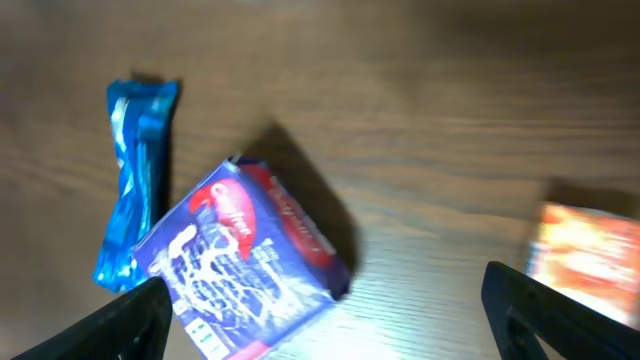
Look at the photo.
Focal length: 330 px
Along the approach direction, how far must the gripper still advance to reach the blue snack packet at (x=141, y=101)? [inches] 7.9
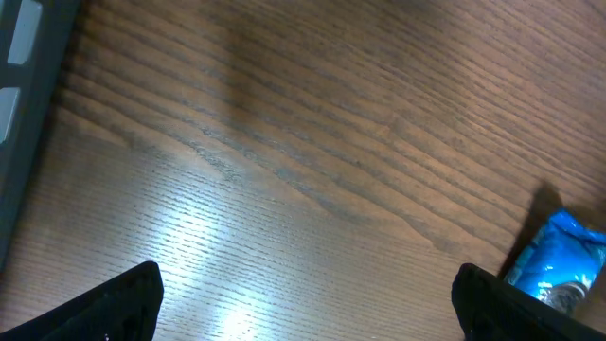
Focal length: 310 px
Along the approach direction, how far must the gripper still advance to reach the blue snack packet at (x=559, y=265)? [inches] 3.8
